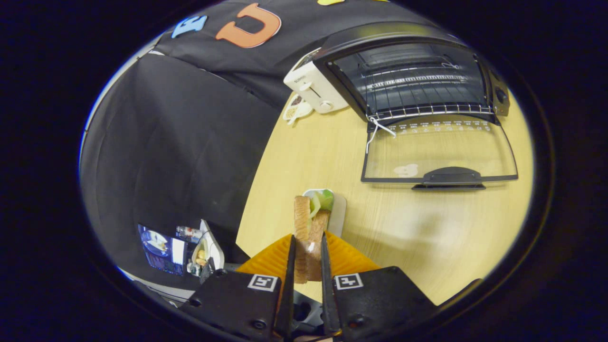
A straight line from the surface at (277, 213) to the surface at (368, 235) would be 0.237 meters long.
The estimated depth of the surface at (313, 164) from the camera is 0.366 meters.
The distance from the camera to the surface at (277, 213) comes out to 0.379 meters.
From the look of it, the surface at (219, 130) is 0.723 meters from the camera.
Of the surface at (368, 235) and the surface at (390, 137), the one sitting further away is the surface at (390, 137).
